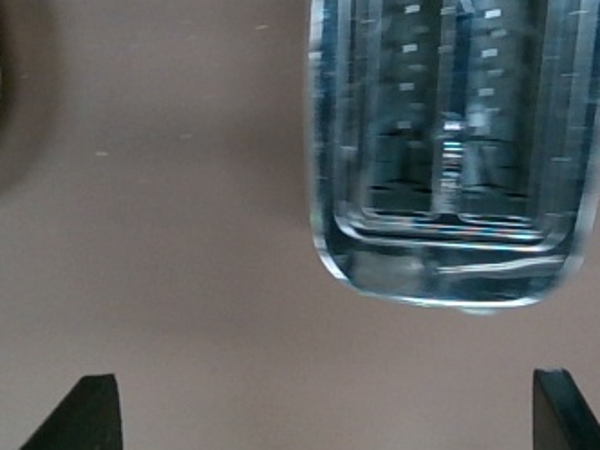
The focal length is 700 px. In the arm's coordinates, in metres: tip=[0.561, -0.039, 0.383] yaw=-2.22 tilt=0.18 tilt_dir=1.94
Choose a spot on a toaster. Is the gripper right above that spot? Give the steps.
Toaster: pixel (468, 120)
Going straight down, the gripper lands at: (386, 133)
Gap right in the image ≈ 0.043 m
Gap up in the image ≈ 0.009 m
Image right, in the arm's axes = (cos(yaw), sin(yaw)) = (cos(-2.22), sin(-2.22)) = (-0.605, -0.797)
Image up, in the arm's axes = (-sin(yaw), cos(yaw)) = (0.797, -0.605)
Move = gap right × image right + gap up × image up = 0.043 × (-0.605, -0.797) + 0.009 × (0.797, -0.605) = (-0.019, -0.040) m
Target = tip + move = (0.561, -0.039) + (-0.019, -0.040) = (0.542, -0.079) m
Distance to move = √((-0.019)² + (-0.040)²) = 0.044 m
Lined up (within 0.02 m)? 0.044 ≥ 0.02, so no
